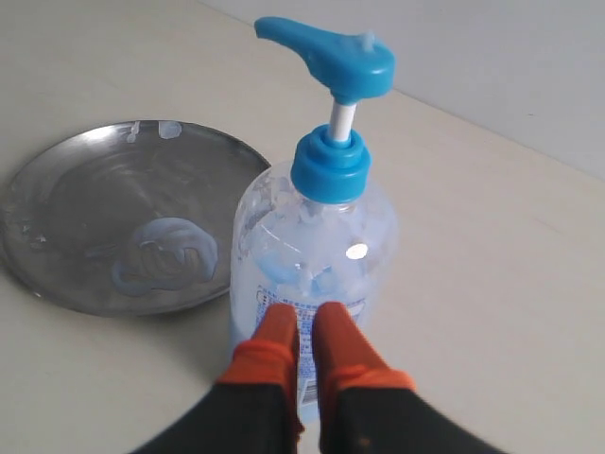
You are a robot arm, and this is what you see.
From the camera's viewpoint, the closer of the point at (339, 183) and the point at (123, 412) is the point at (339, 183).
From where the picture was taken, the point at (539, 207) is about 547 mm away.
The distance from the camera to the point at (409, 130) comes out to 629 mm.
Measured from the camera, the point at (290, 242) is 218 mm away.
